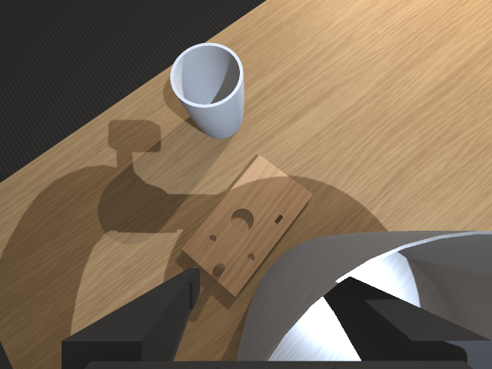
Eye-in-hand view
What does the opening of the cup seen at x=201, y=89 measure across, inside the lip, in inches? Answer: Around 2.6 inches
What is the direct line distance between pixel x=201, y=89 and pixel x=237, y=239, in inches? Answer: Around 7.6 inches
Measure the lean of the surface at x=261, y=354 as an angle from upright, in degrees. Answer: Around 0 degrees
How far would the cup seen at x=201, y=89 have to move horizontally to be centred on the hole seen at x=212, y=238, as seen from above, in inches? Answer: Around 6.3 inches
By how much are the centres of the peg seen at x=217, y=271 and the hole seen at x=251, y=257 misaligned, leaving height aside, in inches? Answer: Around 1.5 inches
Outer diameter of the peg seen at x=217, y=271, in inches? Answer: Around 0.4 inches
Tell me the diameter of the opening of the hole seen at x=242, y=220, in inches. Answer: Around 1.1 inches
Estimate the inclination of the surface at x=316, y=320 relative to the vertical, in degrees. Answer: Around 90 degrees
